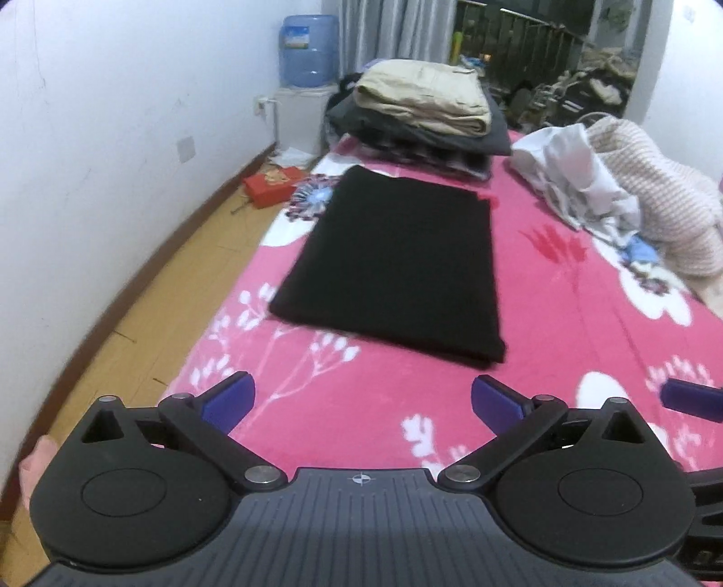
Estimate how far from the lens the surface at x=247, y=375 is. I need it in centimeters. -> In this image, the depth of the surface at x=247, y=375 is roughly 13.6 cm.
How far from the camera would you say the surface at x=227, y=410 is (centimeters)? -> In camera coordinates, the surface at x=227, y=410 has a depth of 11.5 cm.
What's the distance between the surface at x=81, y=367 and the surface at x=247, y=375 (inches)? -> The actual distance between the surface at x=81, y=367 and the surface at x=247, y=375 is close to 38.5 in.
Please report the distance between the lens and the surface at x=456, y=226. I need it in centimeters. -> The surface at x=456, y=226 appears at a camera distance of 39.9 cm.
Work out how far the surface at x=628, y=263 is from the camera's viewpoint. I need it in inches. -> The camera sees the surface at x=628, y=263 at a depth of 17.3 in.
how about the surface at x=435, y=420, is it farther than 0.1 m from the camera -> yes
